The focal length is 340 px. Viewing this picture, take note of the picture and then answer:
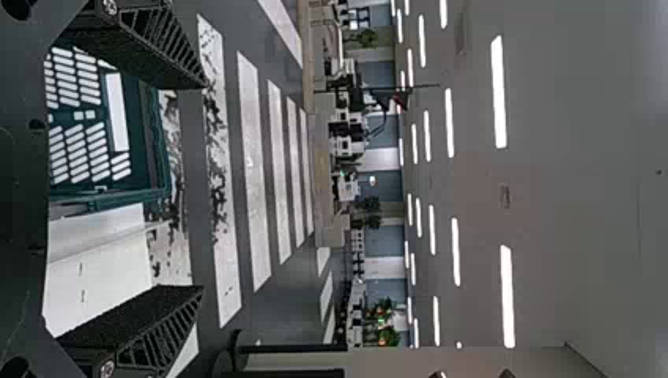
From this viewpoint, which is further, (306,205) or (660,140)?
(306,205)

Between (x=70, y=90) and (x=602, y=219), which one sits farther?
(x=602, y=219)

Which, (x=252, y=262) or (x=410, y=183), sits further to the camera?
(x=410, y=183)

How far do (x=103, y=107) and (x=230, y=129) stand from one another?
2568 millimetres

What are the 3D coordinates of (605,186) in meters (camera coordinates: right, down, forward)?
(1.809, -0.005, 2.254)

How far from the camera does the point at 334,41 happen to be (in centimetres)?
953.2

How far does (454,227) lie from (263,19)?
15.450 feet

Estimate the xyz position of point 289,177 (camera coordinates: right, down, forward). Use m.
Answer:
(-0.631, -0.143, 4.790)

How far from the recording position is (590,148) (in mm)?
2389

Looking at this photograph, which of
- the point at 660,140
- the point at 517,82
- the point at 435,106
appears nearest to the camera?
the point at 660,140

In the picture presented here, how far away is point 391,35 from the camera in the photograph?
1364.7 centimetres

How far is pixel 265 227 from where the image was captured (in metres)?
3.604

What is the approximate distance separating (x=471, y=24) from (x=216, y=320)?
4.875 meters

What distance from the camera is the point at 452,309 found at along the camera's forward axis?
266.46 inches

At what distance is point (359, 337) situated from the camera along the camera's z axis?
29.164ft

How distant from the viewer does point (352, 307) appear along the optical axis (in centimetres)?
980.1

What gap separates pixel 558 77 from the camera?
2.736 m

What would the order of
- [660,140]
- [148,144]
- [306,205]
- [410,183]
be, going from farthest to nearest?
[410,183] > [306,205] > [660,140] > [148,144]

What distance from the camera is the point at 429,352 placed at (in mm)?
2841

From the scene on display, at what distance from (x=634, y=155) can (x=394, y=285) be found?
12.624m

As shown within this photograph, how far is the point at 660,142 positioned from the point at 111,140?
247.0 centimetres

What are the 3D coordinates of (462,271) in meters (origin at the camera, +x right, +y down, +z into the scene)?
(2.240, 1.477, 5.955)

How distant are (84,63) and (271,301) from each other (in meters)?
3.592
